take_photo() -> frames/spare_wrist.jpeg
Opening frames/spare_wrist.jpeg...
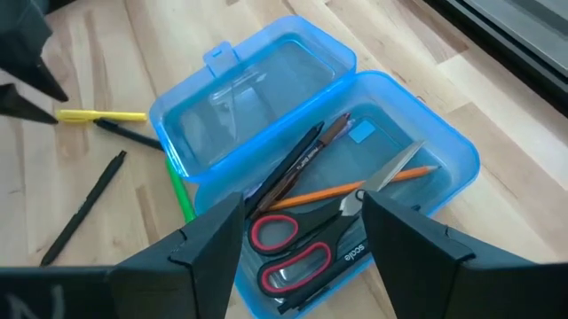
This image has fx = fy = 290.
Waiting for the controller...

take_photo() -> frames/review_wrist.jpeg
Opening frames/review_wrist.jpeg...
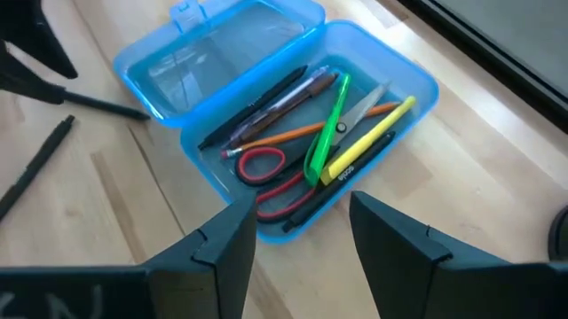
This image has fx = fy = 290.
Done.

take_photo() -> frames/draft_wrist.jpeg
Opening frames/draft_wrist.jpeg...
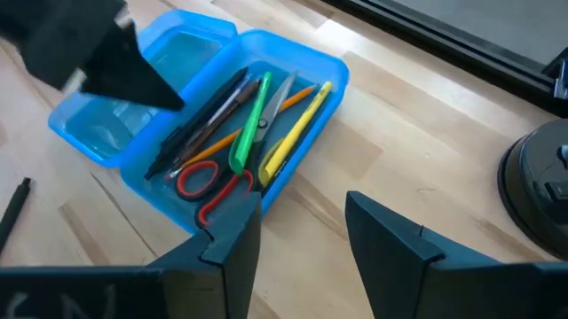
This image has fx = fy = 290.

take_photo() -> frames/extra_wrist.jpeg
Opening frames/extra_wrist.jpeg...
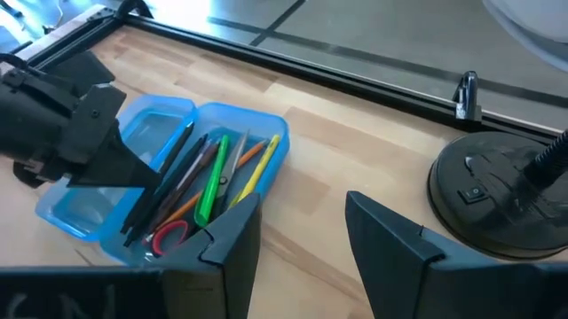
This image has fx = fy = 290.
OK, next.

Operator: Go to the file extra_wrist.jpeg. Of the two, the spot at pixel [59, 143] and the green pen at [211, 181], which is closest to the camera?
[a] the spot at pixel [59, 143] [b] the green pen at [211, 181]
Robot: [a] the spot at pixel [59, 143]
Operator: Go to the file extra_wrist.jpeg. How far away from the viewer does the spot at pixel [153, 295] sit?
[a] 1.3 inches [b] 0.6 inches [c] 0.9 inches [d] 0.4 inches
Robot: [a] 1.3 inches
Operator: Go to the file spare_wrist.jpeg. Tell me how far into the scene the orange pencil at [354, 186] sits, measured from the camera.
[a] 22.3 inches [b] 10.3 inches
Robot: [b] 10.3 inches
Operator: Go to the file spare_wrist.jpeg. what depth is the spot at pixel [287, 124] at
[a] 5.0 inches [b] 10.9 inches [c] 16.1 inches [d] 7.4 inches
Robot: [b] 10.9 inches
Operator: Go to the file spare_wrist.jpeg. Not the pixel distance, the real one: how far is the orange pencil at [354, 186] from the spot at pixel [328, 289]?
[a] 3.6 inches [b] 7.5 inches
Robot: [a] 3.6 inches
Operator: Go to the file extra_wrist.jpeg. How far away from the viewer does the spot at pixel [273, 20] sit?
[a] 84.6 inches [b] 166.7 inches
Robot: [a] 84.6 inches
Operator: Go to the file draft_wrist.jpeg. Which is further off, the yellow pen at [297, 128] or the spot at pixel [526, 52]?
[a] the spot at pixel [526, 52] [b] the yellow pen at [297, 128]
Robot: [a] the spot at pixel [526, 52]
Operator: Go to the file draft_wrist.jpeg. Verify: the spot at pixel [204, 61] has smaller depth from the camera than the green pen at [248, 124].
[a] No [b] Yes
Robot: [a] No
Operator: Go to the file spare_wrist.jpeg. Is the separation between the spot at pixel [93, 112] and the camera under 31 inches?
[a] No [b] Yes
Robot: [b] Yes
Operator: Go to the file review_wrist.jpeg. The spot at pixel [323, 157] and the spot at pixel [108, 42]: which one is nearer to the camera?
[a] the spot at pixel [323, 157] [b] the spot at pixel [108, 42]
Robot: [a] the spot at pixel [323, 157]
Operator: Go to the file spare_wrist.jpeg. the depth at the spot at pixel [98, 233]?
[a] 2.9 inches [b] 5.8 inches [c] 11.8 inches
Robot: [c] 11.8 inches
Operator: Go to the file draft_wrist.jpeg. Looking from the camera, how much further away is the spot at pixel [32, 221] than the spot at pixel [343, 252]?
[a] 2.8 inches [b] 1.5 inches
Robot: [b] 1.5 inches
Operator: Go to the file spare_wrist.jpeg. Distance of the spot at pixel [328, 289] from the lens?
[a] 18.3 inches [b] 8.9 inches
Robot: [b] 8.9 inches
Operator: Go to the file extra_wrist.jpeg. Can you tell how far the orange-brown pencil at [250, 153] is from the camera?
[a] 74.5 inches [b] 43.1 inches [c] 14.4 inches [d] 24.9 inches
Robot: [c] 14.4 inches
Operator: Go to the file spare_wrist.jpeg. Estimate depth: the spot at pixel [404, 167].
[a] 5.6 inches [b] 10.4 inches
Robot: [b] 10.4 inches
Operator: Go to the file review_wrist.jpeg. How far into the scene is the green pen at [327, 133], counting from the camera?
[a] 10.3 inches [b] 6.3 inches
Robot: [a] 10.3 inches
